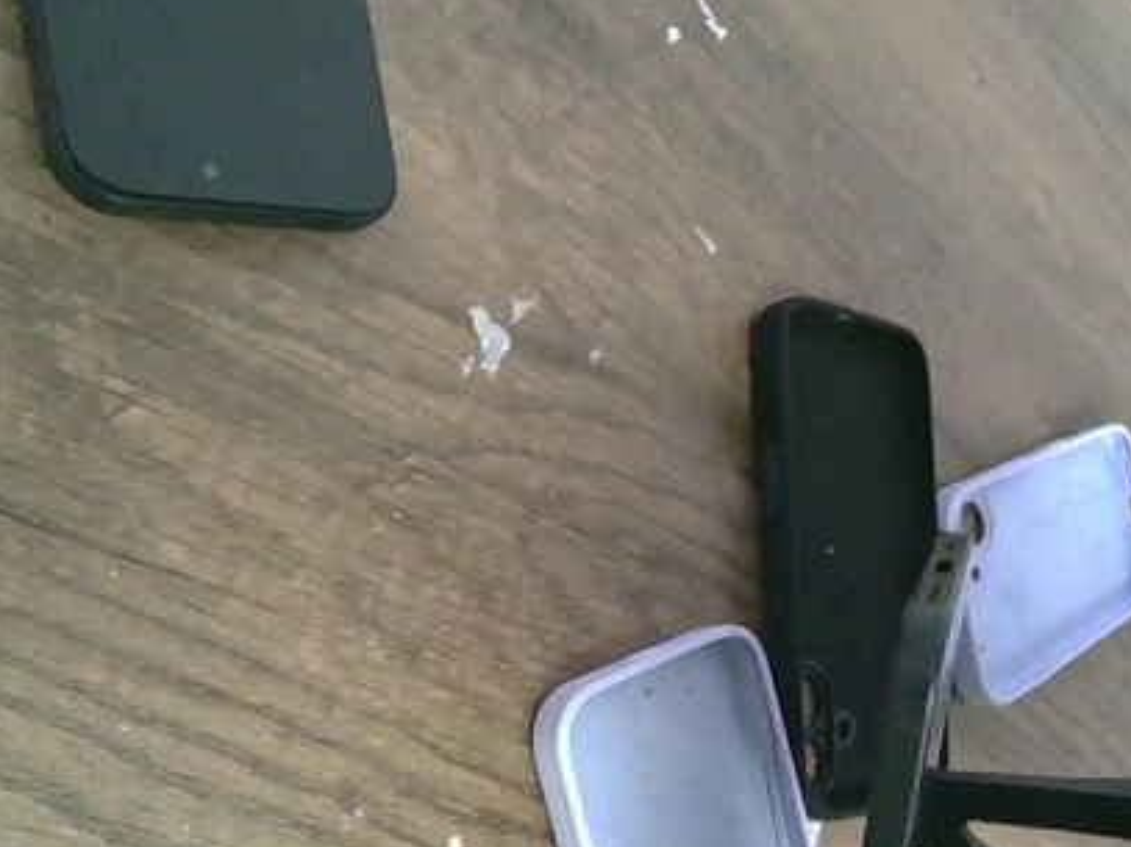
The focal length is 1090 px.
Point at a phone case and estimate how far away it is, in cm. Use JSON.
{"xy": [840, 381], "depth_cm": 33.6}
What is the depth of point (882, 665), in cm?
33.7
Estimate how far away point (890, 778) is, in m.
0.195
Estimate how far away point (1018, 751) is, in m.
0.391
